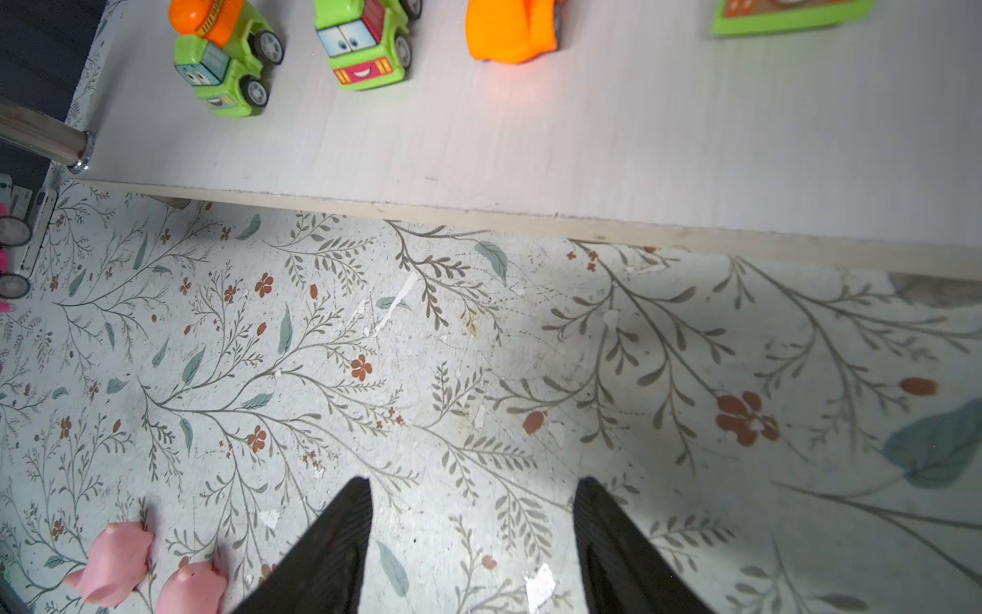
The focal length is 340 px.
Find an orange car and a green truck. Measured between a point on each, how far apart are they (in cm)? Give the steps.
Orange car: pixel (513, 28), depth ≈ 10.3 cm
Green truck: pixel (363, 28), depth ≈ 11.8 cm
Gap across the image ≈ 5.1 cm
Depth gap = 11.8 - 10.3 = 1.5 cm
Total distance = √(gap across the image² + depth gap²) = √(5.1² + 1.5²) = 5.3 cm
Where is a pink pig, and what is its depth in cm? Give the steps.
Pixel: (114, 572)
Edge pixels: (92, 546), (137, 583)
Apparent size = √((137 - 92)² + (583 - 546)²) = 58 px
Real size ≈ 3.6 cm
Distance = focal length × real size / apparent size = 340 × 3.6 / 58 = 21.1 cm
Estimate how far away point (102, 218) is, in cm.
35.8
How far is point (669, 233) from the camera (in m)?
0.093
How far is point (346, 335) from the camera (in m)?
0.207
